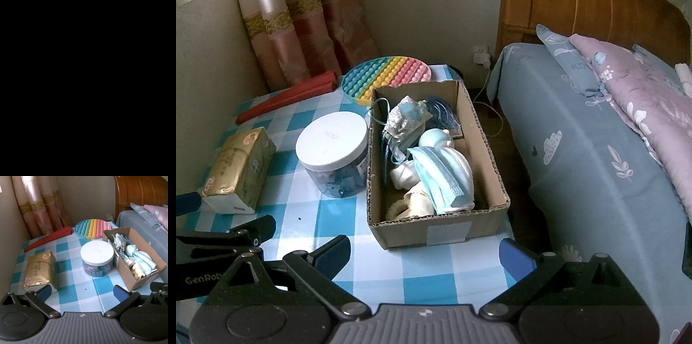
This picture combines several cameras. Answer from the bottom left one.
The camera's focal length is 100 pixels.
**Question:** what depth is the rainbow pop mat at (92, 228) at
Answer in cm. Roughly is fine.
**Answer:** about 49 centimetres

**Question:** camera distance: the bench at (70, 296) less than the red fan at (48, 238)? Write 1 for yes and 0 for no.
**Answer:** 1

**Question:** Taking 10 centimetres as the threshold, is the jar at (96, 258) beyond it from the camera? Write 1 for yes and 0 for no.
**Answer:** 1

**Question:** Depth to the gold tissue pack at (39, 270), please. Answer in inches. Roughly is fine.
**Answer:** about 10 inches

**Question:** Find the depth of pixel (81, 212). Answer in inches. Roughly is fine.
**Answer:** about 44 inches

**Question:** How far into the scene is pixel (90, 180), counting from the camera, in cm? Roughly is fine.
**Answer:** about 82 centimetres

